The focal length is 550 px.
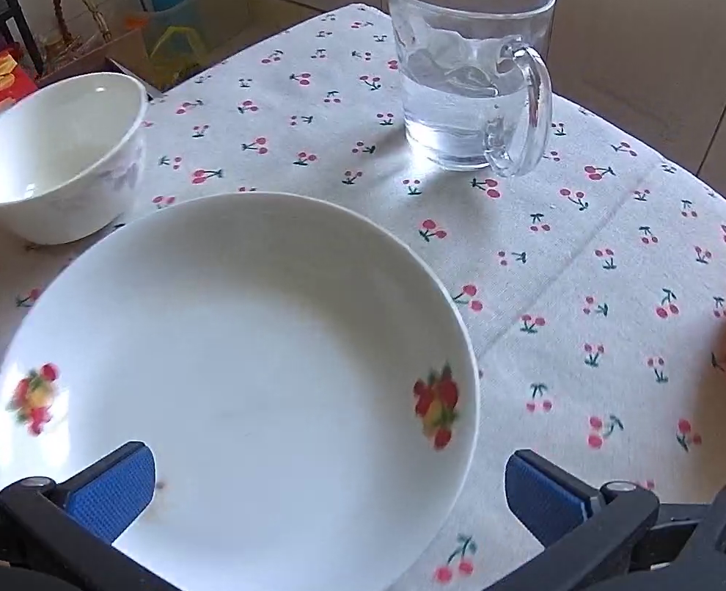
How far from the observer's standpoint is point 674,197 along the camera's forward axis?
27.4 centimetres

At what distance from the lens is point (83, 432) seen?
19.9 centimetres

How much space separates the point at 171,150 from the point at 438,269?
17.7cm

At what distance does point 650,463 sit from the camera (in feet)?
0.624

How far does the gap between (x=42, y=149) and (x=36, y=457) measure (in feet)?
0.637

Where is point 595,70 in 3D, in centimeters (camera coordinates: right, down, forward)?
(45.5, -44.0, 93.3)

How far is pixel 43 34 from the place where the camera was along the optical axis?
4.207 feet

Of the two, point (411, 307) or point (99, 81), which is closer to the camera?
point (411, 307)

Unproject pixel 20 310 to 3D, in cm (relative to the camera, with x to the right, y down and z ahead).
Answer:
(-17.7, 0.6, 24.3)

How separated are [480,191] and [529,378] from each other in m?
0.108

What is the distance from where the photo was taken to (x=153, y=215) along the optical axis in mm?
228

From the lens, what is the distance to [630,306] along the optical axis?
233 mm

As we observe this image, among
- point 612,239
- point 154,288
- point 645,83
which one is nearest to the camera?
point 154,288

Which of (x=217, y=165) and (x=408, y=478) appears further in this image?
(x=217, y=165)

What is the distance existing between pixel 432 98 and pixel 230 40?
1.502 m

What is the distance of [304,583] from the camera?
0.161m

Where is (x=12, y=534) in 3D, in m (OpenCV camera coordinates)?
(-0.060, 0.040, 0.073)

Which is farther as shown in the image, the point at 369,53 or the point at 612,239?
the point at 369,53

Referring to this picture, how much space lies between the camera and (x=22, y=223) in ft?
0.747

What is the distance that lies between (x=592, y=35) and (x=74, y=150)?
946 mm

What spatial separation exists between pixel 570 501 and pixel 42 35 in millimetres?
1736

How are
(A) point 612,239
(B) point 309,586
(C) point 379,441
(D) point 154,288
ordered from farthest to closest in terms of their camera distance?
(A) point 612,239 → (D) point 154,288 → (C) point 379,441 → (B) point 309,586

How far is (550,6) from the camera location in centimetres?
21.3
